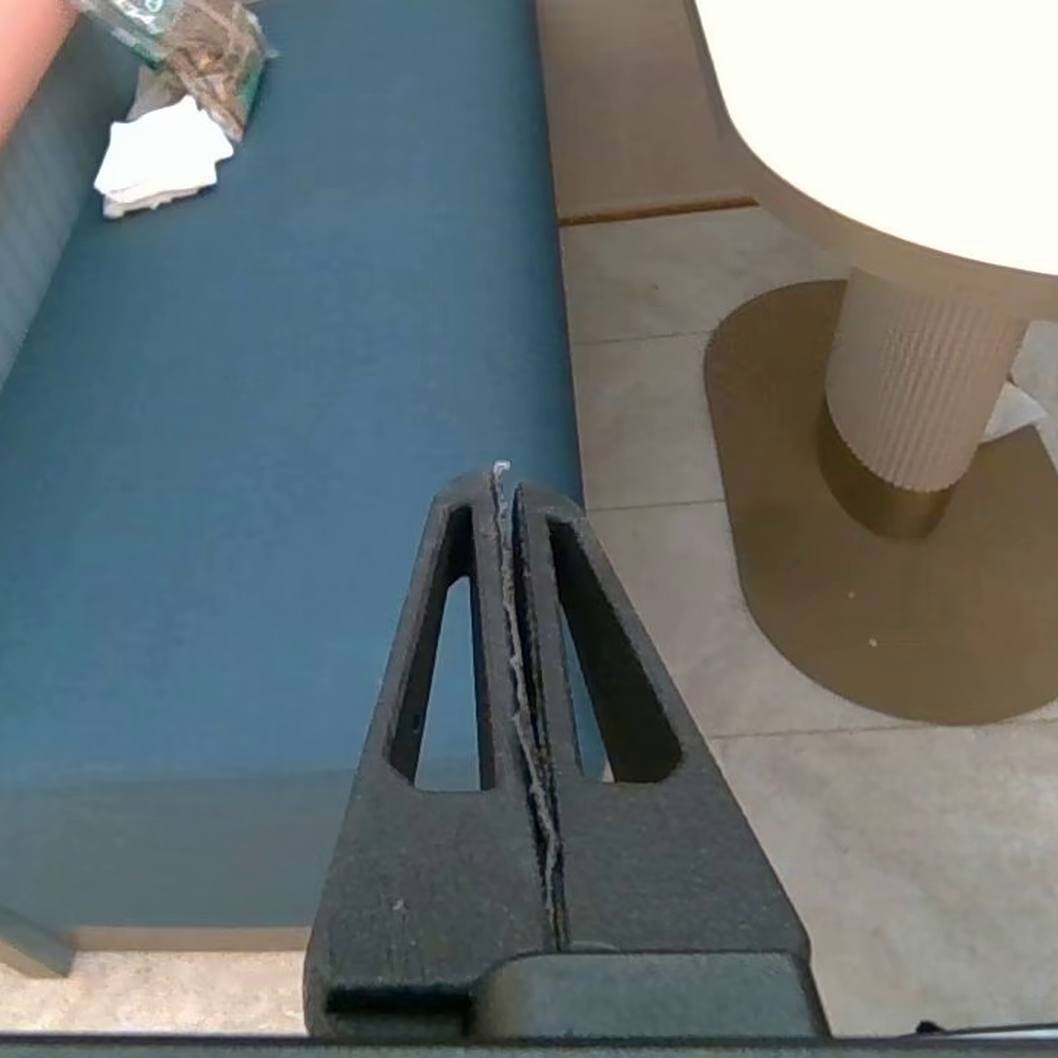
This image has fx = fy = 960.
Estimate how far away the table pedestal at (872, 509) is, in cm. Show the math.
Real span ≈ 39.8 cm
Endpoints: (737, 552), (1046, 456)
Span in pixels = √((1046 − 737)² + (552 − 456)²) = 324 px
Distance = focal length × real span / span in pixels = 960 × 39.8 / 324 = 117.9 cm
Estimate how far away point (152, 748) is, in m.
0.656
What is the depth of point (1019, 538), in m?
1.096
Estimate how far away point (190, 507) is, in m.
0.771
